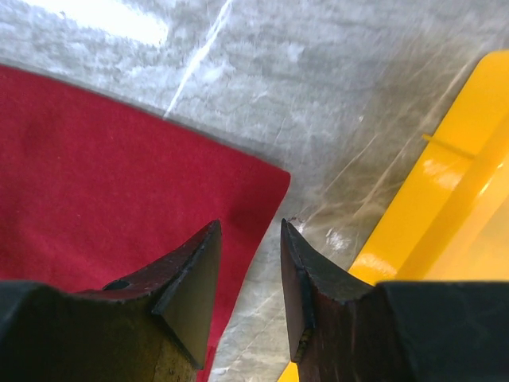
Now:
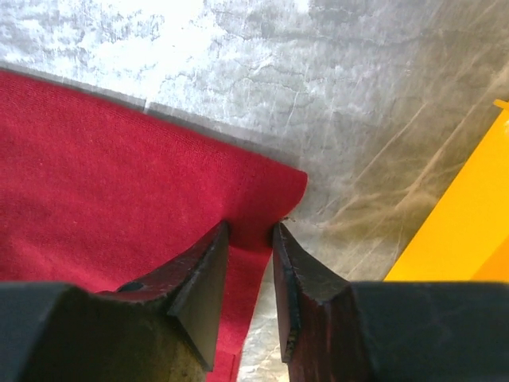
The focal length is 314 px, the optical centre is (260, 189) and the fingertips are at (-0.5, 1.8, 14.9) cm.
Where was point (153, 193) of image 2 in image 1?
[155, 191]
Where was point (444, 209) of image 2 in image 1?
[390, 218]
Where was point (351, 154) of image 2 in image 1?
[322, 170]
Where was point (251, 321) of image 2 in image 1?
[230, 319]
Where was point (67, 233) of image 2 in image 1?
[70, 225]
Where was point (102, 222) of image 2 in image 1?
[104, 217]
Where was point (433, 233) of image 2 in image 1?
[382, 235]
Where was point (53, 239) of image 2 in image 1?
[58, 229]
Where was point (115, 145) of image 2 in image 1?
[132, 142]
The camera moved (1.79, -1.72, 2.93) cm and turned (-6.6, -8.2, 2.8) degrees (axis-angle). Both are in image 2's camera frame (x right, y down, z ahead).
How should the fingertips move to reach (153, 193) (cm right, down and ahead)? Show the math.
Same point in image 1: (155, 191)
Lens distortion: small
Without the rotation = (155, 191) rotated by (6.6, 8.2, -2.8) degrees = (202, 159)
Shift in x = 202 - 153 = 49 px
Pixels from centre = 202 - 260 = -58 px
Depth = (focal length × move right - pixels from centre × move ahead) / shift = (314 × 1.79 - (-58) × 2.93) / 49 = (562.06 - (-169.94)) / 49 = 732 / 49 = 14.9 cm
Right of the camera = (x - centre x) × depth / focal length = (153 - 260) × 14.9 / 314 = -5.1 cm
Down from the camera = (y - centre y) × depth / focal length = (193 - 189) × 14.9 / 314 = 0.2 cm
From the fingertips = (right, down, depth) - fingertips = (-5.1, 0.2, 14.9) - (-0.5, 1.8, 14.9) = (-4.6, -1.6, 0.0) cm
Between the fingers? maybe
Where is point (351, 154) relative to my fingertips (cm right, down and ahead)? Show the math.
Same point in image 1: (322, 170)
Lens distortion: small
Without the rotation = (322, 170) rotated by (6.6, 8.2, -2.8) degrees = (370, 127)
Shift in y = 127 - 154 = -27 px
Pixels from centre = 127 - 189 = -62 px
Depth = (focal length × move down - pixels from centre × move ahead) / shift = (314 × (-1.72) - (-62) × 2.93) / (-27) = (-540.08 - (-181.66)) / (-27) = -358.42 / (-27) = 13.3 cm
Right of the camera = (x - centre x) × depth / focal length = (351 - 260) × 13.3 / 314 = 3.9 cm
Down from the camera = (y - centre y) × depth / focal length = (154 - 189) × 13.3 / 314 = -1.5 cm
From the fingertips = (right, down, depth) - fingertips = (3.9, -1.5, 13.3) - (-0.5, 1.8, 14.9) = (4.4, -3.3, -1.6) cm
Between the fingers? no
